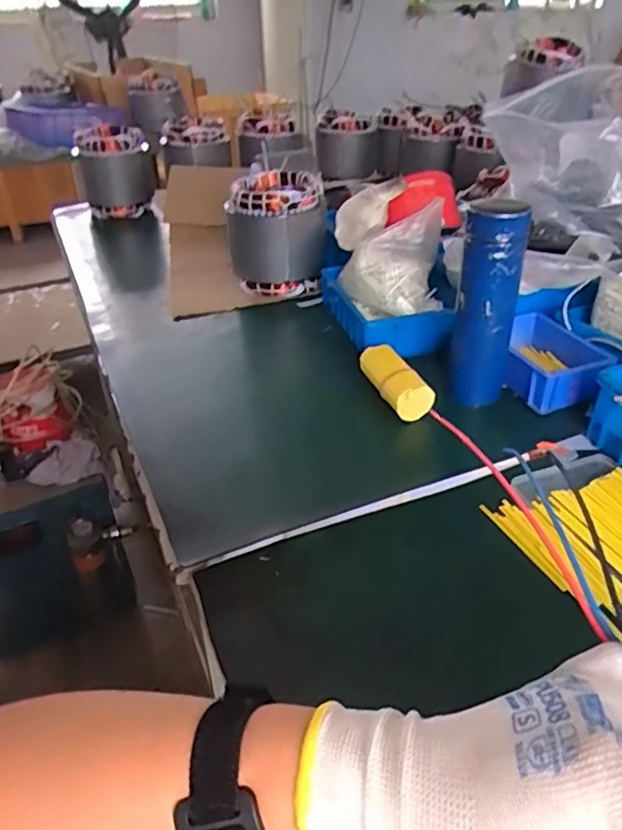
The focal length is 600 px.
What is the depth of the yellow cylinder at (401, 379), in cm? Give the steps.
Opposite edges: (365, 348), (426, 415)
True size: about 10.4 cm
Apparent size = sqrt((426 - 365)^2 + (415 - 348)^2) = 91 px
Depth = focal length * true size / apparent size = 600 * 10.4 / 91 = 68.6 cm
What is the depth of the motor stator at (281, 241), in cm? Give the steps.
Opposite edges: (275, 169), (275, 296)
True size: about 20.6 cm
Apparent size = 296 - 169 = 127 px
Depth = focal length * true size / apparent size = 600 * 20.6 / 127 = 97.3 cm
